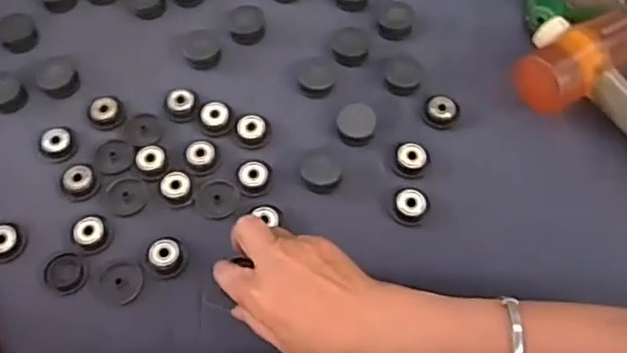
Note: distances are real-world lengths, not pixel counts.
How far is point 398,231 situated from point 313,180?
0.260ft

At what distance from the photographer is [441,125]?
54.0cm

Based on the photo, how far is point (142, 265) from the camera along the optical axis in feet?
1.59

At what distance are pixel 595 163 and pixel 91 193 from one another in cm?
40.6

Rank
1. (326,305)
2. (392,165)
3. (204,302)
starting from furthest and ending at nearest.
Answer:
(392,165)
(204,302)
(326,305)

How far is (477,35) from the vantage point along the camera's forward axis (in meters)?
0.57

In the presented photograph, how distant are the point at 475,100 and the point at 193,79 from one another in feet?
0.82

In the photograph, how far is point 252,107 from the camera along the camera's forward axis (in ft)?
1.81

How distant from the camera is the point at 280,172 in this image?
52.0 cm

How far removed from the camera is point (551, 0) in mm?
587

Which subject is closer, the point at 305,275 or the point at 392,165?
the point at 305,275

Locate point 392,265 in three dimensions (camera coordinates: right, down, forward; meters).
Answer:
(0.063, 0.071, 0.504)

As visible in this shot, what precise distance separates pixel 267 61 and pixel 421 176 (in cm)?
18.0

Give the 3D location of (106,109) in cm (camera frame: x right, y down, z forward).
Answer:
(-17.8, -5.8, 54.4)

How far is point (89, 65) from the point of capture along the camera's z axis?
581mm

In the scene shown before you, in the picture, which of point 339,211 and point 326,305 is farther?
point 339,211

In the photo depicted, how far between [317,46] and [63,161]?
246mm

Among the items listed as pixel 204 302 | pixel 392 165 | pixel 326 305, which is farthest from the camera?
pixel 392 165

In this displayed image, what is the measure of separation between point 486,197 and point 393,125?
0.10m

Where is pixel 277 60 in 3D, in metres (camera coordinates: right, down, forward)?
(-0.033, -0.107, 0.584)

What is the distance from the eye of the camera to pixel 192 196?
51.0 centimetres

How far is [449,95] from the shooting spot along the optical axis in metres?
0.55

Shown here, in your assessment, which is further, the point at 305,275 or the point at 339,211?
the point at 339,211
